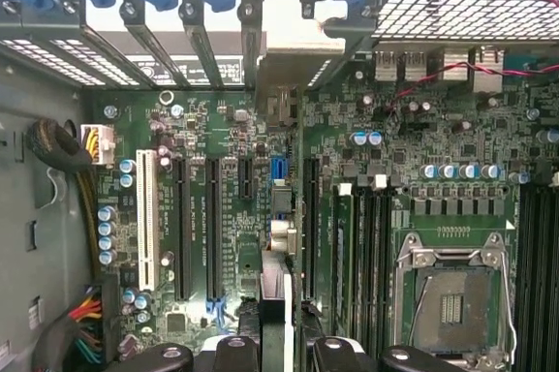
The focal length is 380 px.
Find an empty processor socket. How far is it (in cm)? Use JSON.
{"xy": [454, 298], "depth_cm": 25.2}
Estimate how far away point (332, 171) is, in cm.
24.5
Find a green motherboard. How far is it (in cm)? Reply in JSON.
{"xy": [232, 132], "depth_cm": 24.2}
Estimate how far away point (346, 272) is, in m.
0.248
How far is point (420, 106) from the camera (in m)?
0.233
